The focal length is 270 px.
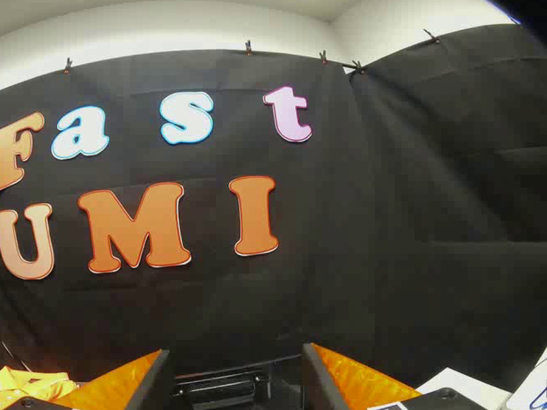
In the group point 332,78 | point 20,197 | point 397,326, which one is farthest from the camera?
point 332,78

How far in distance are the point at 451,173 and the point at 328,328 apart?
857 millimetres

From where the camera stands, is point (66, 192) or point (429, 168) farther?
point (429, 168)

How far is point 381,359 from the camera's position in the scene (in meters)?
0.987

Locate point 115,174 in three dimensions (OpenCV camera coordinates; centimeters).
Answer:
(-52.9, -14.1, 81.1)

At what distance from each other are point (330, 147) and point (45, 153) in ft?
3.621

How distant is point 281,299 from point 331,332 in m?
0.298

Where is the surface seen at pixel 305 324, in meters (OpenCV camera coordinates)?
(0.140, 0.528, 0.961)

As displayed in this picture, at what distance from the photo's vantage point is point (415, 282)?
0.935m

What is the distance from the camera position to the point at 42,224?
0.710 meters

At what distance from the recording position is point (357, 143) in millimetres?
1104

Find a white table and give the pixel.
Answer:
(465, 389)

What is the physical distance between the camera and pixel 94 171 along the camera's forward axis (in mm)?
790

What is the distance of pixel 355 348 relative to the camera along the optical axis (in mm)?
1007

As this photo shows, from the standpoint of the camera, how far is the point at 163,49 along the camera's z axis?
3.048 ft

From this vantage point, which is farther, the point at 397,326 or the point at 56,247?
the point at 397,326

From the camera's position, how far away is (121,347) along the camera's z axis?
2.522 feet

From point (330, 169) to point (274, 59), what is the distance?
0.613 m
